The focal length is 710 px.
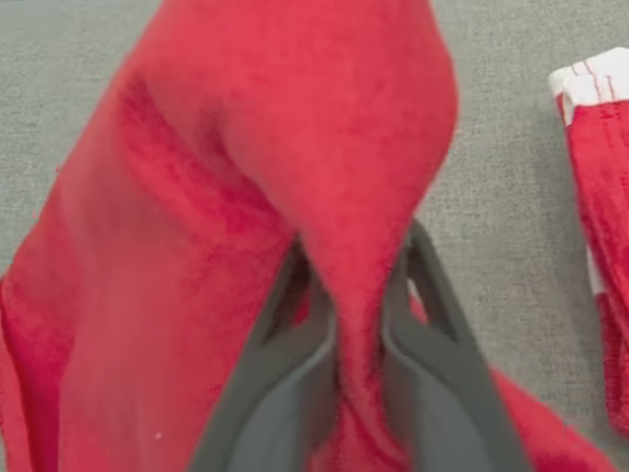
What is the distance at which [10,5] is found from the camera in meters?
0.45

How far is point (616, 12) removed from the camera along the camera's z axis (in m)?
0.36

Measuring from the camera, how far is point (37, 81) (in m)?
0.37

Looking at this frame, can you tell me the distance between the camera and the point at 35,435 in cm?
21.6

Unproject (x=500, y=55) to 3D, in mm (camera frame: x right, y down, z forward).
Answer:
(92, -89, 341)

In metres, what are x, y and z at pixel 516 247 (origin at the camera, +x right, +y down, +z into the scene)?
(0.079, 0.004, 0.275)

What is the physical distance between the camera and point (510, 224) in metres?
0.28

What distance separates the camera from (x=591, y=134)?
9.79 inches

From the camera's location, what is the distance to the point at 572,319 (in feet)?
0.84

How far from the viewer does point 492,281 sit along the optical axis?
0.27 m

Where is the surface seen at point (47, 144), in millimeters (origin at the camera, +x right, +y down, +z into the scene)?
(-126, -44, 335)

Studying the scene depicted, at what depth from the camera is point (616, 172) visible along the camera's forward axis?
0.774ft
